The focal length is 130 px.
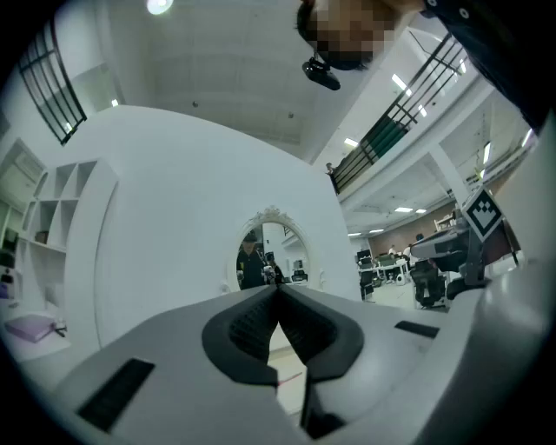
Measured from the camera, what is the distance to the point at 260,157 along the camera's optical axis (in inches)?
43.43

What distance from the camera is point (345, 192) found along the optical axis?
3.47 meters

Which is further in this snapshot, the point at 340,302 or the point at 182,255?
the point at 182,255

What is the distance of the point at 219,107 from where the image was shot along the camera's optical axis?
3.33 metres

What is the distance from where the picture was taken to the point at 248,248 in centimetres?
80.7

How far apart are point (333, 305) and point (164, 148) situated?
1.49 metres

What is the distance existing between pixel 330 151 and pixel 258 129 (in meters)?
2.91

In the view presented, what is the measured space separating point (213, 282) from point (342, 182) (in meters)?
4.17

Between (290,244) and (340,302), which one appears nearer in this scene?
(340,302)

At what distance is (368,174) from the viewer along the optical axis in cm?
272.4

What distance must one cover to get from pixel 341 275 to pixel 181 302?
110.2 centimetres

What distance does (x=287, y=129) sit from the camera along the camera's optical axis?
14.674 feet

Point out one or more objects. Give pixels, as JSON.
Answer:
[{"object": "mirror", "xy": [271, 253]}, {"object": "pink stick", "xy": [290, 378]}]

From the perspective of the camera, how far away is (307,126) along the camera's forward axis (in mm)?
4408

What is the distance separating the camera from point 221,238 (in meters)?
0.76

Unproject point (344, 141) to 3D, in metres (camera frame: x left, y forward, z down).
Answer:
(-2.505, 4.136, -3.011)

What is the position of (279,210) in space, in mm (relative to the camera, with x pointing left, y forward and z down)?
(-14, 885, -75)

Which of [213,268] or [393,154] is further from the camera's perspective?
[393,154]
